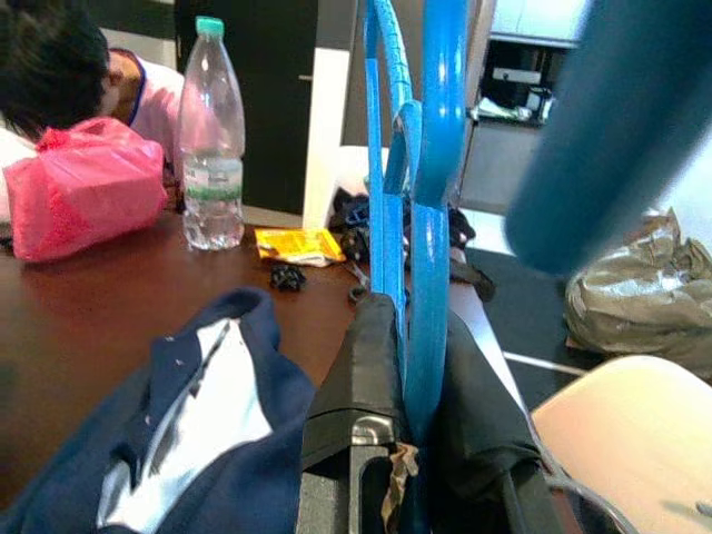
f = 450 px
the camera and the person near (43, 56) more than 26 cm apart?
yes
the depth at the surface at (111, 495)?
22.0 cm
Between the surface at (56, 407) and the person near (43, 56), what's the distance?
57.7 cm
Does the surface at (38, 190) or the surface at (690, 59) sit farther from the camera?
the surface at (38, 190)
distance from camera to the surface at (56, 407)?
31.0 cm
